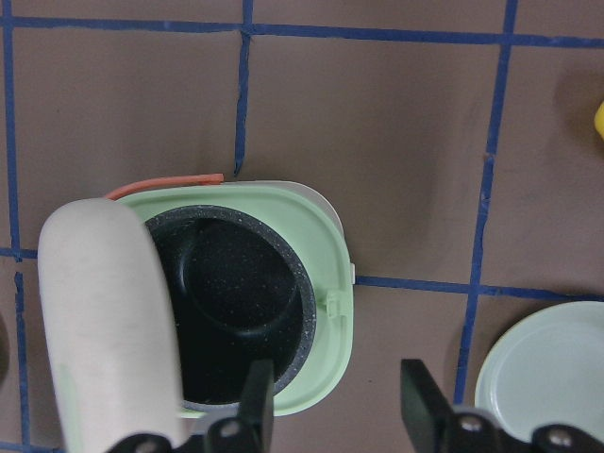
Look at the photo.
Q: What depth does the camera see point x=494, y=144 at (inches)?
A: 16.4 inches.
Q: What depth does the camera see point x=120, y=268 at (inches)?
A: 10.5 inches.
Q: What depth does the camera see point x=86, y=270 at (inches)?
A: 10.5 inches.
